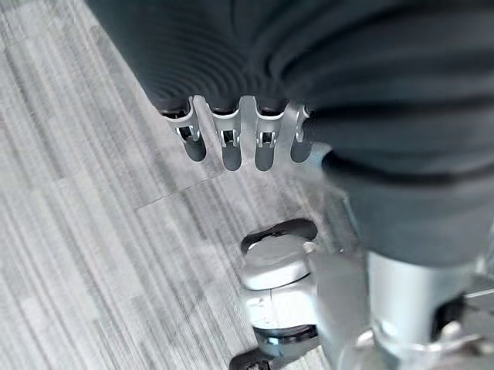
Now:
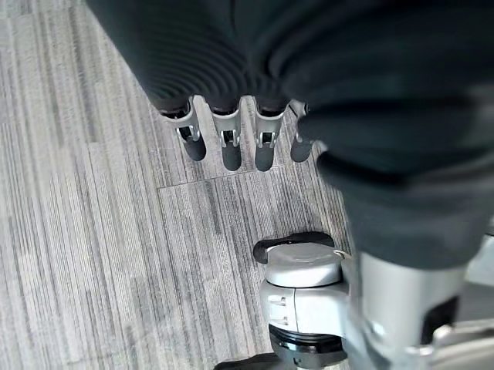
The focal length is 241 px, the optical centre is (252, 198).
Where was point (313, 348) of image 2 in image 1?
[293, 338]
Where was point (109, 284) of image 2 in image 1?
[114, 309]
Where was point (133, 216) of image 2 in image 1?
[119, 240]
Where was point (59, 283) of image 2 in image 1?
[66, 318]
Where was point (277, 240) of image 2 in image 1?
[261, 233]
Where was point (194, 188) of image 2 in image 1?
[171, 201]
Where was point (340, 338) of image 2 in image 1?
[314, 326]
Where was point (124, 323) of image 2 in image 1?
[136, 340]
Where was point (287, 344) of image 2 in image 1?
[271, 340]
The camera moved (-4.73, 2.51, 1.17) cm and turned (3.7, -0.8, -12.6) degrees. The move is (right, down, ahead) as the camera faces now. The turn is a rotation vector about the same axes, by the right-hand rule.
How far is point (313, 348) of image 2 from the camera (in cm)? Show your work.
Same point in image 1: (293, 338)
Lens distortion: small
Corrected for the turn = (293, 338) rotated by (-3.7, 0.8, 12.6) degrees = (264, 366)
Parallax in x = 264 - 313 = -49 px
Pixels from centre = 264 - 252 = 12 px
Depth = (focal length * move right - pixels from centre * move ahead) / parallax = (241 * (-4.73) - 12 * 1.17) / (-49) = (-1139.93 - 14.04) / (-49) = -1153.97 / (-49) = 23.6 cm
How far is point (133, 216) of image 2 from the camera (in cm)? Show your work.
Same point in image 1: (119, 240)
Lens distortion: small
Corrected for the turn = (119, 240) rotated by (-3.7, 0.8, 12.6) degrees = (114, 226)
Parallax in x = 114 - 133 = -19 px
Pixels from centre = 114 - 252 = -138 px
Depth = (focal length * move right - pixels from centre * move ahead) / parallax = (241 * (-4.73) - (-138) * 1.17) / (-19) = (-1139.93 - (-161.46)) / (-19) = -978.47 / (-19) = 51.5 cm
